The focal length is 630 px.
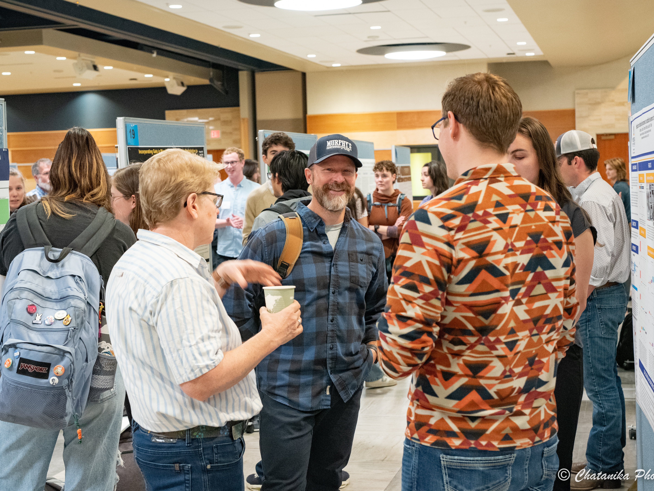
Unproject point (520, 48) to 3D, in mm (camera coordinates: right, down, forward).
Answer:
(3475, -3539, 11379)

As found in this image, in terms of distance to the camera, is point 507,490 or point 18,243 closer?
point 507,490

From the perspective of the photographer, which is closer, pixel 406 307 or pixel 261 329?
pixel 406 307

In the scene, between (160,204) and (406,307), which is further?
(160,204)

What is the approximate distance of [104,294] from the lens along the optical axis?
95.7 inches

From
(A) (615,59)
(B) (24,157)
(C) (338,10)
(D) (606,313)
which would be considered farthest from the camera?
(B) (24,157)

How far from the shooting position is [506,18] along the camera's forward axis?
8897 mm

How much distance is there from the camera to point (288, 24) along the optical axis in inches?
361

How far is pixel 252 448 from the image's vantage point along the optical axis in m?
3.92

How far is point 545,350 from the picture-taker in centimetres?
143

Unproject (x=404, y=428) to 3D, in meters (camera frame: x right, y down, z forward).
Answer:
(0.51, 1.22, 4.23)

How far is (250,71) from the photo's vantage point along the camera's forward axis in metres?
13.9

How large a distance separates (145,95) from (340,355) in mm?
13606

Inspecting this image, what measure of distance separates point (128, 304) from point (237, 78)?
43.8ft

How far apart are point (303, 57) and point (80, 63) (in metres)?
3.93

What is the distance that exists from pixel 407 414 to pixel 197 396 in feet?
1.58

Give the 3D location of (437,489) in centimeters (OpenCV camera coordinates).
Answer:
(25, 55, 142)

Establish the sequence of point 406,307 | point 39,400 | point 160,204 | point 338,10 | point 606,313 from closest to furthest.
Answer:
point 406,307 → point 160,204 → point 39,400 → point 606,313 → point 338,10

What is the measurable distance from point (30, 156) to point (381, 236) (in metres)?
11.7

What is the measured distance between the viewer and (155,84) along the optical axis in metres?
14.4

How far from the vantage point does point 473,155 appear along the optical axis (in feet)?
4.73

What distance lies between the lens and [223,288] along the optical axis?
1.94 meters

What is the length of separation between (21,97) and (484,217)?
52.6ft
